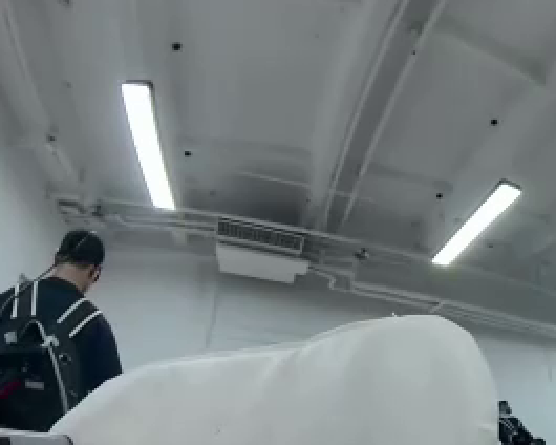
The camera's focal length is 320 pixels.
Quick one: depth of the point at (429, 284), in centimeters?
That's 385 cm.
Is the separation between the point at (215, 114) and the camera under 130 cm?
no
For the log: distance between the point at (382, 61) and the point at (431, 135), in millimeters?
approx 826 mm
